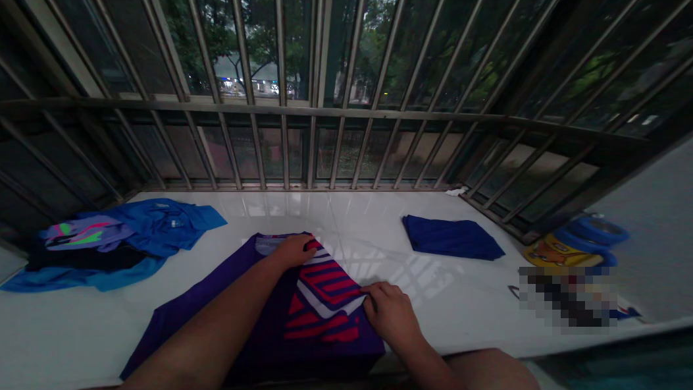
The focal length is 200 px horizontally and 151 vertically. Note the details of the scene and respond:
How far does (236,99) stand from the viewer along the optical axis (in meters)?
0.601

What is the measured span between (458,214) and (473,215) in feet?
0.183

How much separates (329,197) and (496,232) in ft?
2.213

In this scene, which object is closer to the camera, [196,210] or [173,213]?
[173,213]

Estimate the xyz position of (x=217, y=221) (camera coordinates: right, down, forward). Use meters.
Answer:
(-0.454, 0.122, 0.663)

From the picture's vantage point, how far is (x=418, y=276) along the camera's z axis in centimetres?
150.1

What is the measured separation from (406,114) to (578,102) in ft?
1.471

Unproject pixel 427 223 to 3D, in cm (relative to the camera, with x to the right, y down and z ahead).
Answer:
(27.6, 13.0, 76.6)

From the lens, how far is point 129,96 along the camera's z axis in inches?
20.66

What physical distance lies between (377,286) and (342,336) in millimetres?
145

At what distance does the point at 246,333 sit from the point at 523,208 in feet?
3.141

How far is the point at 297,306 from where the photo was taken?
456mm

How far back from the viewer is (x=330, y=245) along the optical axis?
122.1cm

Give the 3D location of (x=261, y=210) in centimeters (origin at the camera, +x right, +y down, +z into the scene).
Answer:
(-43.0, 10.3, 97.4)

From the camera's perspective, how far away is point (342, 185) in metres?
0.955

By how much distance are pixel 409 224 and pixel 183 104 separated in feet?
2.942

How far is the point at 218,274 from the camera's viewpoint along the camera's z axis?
480 millimetres

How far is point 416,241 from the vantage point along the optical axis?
699 mm

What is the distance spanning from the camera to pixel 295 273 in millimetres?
532
